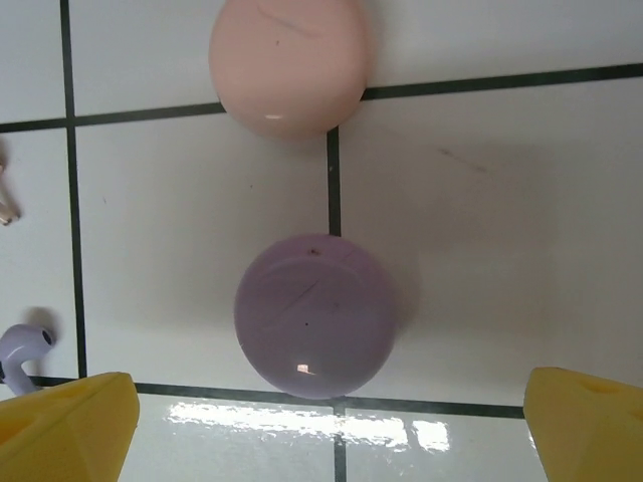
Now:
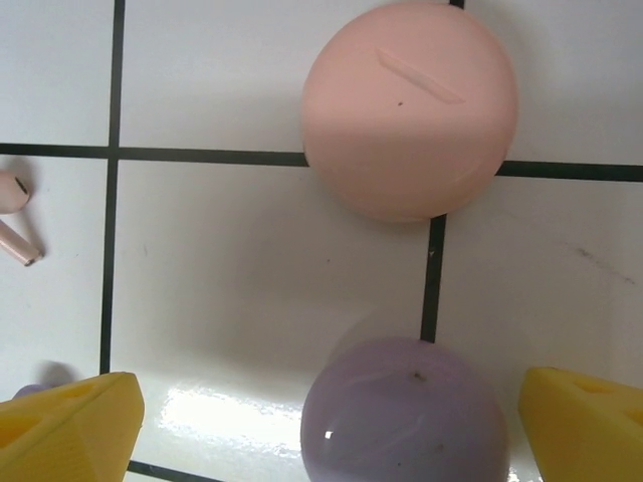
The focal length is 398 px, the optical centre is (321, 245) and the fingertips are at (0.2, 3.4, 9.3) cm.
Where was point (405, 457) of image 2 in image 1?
[310, 317]
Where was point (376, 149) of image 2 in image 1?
[265, 81]
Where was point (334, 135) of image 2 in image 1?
[234, 75]
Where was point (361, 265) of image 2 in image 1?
[277, 185]
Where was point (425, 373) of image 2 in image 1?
[320, 249]
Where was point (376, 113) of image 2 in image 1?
[262, 53]
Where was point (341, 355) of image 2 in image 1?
[260, 254]
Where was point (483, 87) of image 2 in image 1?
[336, 22]
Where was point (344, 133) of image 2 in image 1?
[241, 72]
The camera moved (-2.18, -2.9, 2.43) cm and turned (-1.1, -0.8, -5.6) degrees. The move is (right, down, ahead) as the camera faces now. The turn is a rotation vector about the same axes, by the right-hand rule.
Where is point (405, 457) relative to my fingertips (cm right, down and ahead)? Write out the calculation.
In image 1: (310, 317)
Lens distortion: small
Without the rotation = (310, 317) rotated by (1.1, 0.8, 5.6) degrees = (309, 308)
Parallax in y = 308 − 457 = -149 px
Pixels from centre = 308 − 245 = 63 px
Depth = (focal length × move down − pixels from centre × move ahead) ÷ parallax = (398 × (-2.9) − 63 × 2.43) ÷ (-149) = (-1154.2 − 153.09) ÷ (-149) = -1307.29 ÷ (-149) = 8.8 cm
Right of the camera = (x − centre x) × depth ÷ focal length = (405 − 321) × 8.8 ÷ 398 = 1.9 cm
Down from the camera = (y − centre y) × depth ÷ focal length = (457 − 245) × 8.8 ÷ 398 = 4.7 cm
From the fingertips = (right, down, depth) − fingertips = (1.9, 4.7, 8.8) − (0.2, 3.4, 9.3) = (1.7, 1.3, -0.5) cm
Between the fingers? yes
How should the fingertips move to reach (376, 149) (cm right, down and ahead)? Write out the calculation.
In image 1: (265, 81)
Lens distortion: small
Without the rotation = (265, 81) rotated by (1.1, 0.8, 5.6) degrees = (287, 68)
Parallax in x = 287 − 376 = -89 px
Pixels from centre = 287 − 321 = -34 px
Depth = (focal length × move right − pixels from centre × move ahead) ÷ parallax = (398 × (-2.18) − (-34) × 2.43) ÷ (-89) = (-867.64 − (-82.62)) ÷ (-89) = -785.02 ÷ (-89) = 8.8 cm
Right of the camera = (x − centre x) × depth ÷ focal length = (376 − 321) × 8.8 ÷ 398 = 1.2 cm
Down from the camera = (y − centre y) × depth ÷ focal length = (149 − 245) × 8.8 ÷ 398 = -2.1 cm
From the fingertips = (right, down, depth) − fingertips = (1.2, -2.1, 8.8) − (0.2, 3.4, 9.3) = (1.0, -5.5, -0.5) cm
Between the fingers? no
